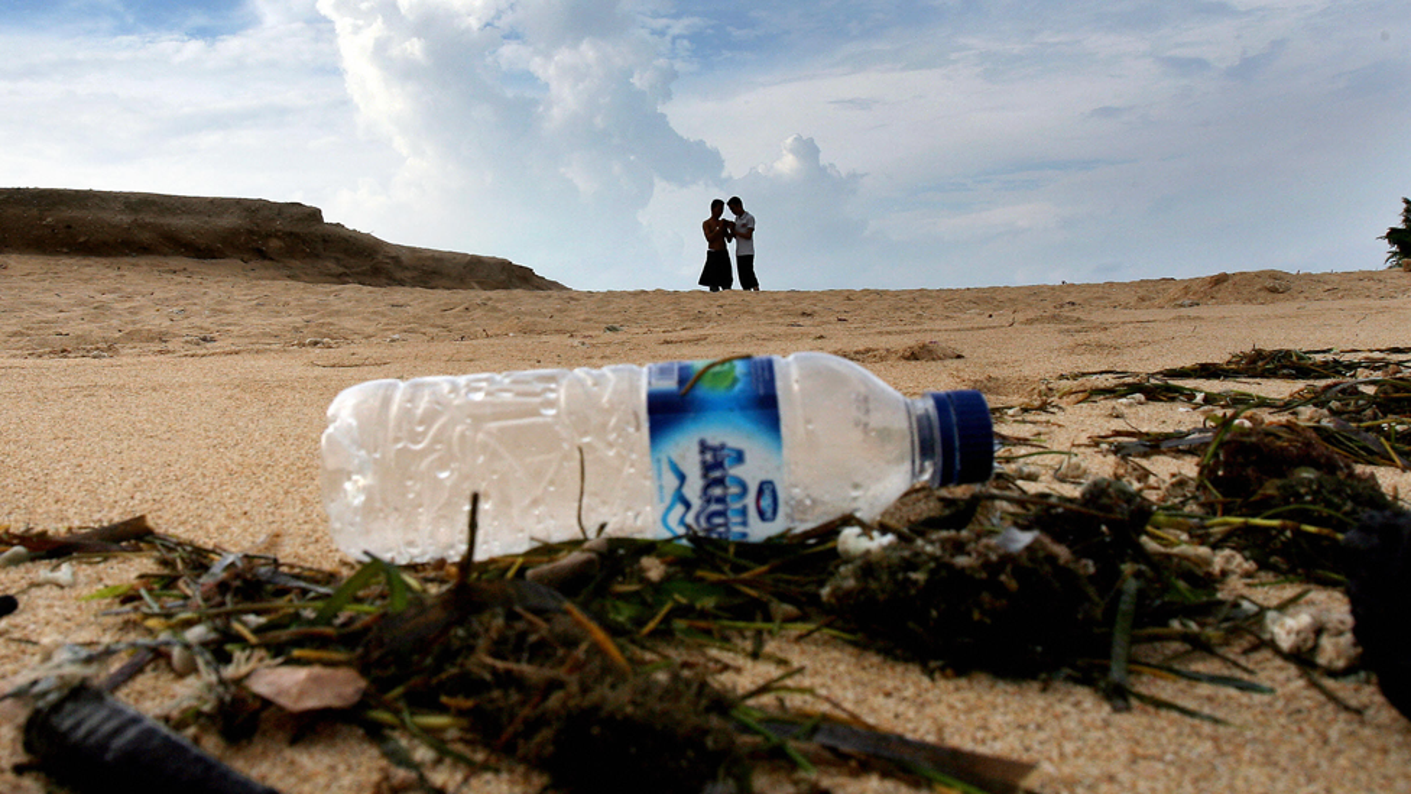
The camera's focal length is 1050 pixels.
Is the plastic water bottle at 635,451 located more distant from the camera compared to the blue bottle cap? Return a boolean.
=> True
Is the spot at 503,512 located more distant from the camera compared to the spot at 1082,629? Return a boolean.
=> True
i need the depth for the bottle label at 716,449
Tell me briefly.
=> Close to 35.1 cm.
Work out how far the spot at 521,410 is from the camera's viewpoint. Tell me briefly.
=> Somewhere near 39.9 cm.
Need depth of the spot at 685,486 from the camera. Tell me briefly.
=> The depth is 35.6 cm.
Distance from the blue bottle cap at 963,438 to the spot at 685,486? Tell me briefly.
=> Estimated: 9.3 cm.
